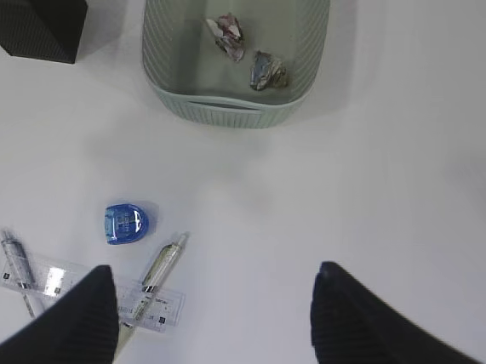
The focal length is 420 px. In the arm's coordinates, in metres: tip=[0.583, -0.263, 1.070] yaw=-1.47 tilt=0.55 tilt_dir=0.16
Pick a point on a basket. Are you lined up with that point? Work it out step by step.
Basket: at (195, 80)
Going straight down, the gripper lands at: (217, 250)
Error right in the picture ≈ -0.021 m
Error up in the picture ≈ 0.177 m
Picture right, in the arm's axes = (cos(yaw), sin(yaw)) = (cos(-1.47), sin(-1.47)) = (0.101, -0.995)
Picture up, in the arm's axes = (-sin(yaw), cos(yaw)) = (0.995, 0.101)
Move = error right · picture right + error up · picture up = -0.021 · (0.101, -0.995) + 0.177 · (0.995, 0.101) = (0.174, 0.039) m
Goal = tip + move = (0.583, -0.263) + (0.174, 0.039) = (0.757, -0.224) m
Distance to move = √(0.174² + 0.039²) = 0.178 m
Lined up (within 0.02 m)? 0.178 ≥ 0.02, so no
